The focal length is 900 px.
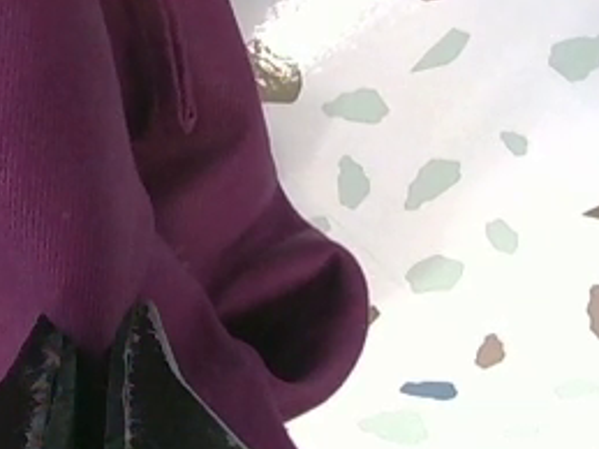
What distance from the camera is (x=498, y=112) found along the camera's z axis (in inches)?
9.26

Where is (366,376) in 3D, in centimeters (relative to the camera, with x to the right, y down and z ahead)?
(1.8, 4.2, 26.3)

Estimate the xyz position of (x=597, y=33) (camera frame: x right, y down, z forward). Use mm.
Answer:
(72, -47, 231)

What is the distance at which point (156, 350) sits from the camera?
0.119 m

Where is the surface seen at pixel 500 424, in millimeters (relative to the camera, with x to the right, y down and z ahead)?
(57, 57, 277)

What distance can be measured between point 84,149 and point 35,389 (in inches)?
1.51

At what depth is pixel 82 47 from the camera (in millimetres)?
129

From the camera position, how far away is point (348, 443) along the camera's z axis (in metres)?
0.272

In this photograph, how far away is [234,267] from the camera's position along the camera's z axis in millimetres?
200

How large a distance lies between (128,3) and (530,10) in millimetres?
100

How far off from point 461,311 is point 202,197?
92 millimetres

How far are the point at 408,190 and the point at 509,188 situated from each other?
2.7 centimetres

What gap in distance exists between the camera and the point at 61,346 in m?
0.117

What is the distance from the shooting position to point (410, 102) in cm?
23.0

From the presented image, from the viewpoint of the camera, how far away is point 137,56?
0.190 m

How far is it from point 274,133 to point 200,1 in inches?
1.76

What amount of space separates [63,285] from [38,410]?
0.030 m

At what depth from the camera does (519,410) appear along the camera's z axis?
276 millimetres
